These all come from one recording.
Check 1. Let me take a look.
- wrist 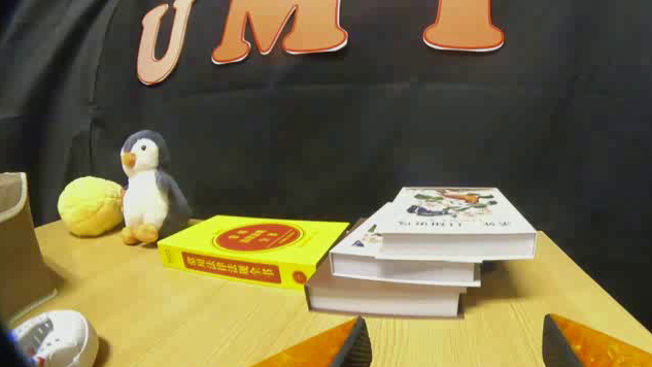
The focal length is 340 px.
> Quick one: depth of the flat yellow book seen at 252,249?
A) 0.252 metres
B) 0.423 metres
B
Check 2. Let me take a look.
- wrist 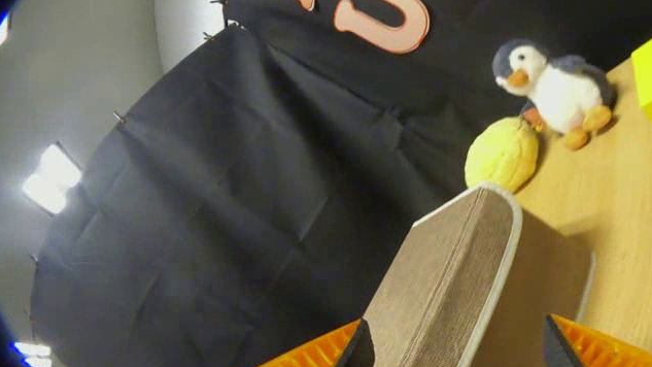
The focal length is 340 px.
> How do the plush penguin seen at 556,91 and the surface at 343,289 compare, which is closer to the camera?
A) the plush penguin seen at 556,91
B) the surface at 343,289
A
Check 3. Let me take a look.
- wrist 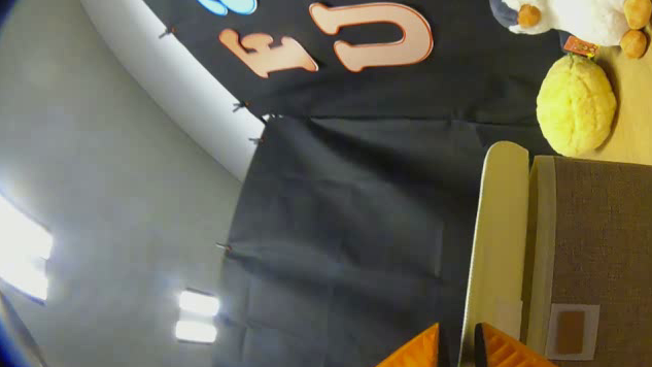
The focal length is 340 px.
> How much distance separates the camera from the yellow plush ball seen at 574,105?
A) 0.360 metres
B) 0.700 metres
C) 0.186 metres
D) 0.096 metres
A
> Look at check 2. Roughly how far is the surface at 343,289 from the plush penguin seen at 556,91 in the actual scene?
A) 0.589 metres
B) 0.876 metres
B
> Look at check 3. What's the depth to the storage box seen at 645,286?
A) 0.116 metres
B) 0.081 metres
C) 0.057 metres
A
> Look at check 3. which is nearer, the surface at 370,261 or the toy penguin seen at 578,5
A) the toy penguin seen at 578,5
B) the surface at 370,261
A
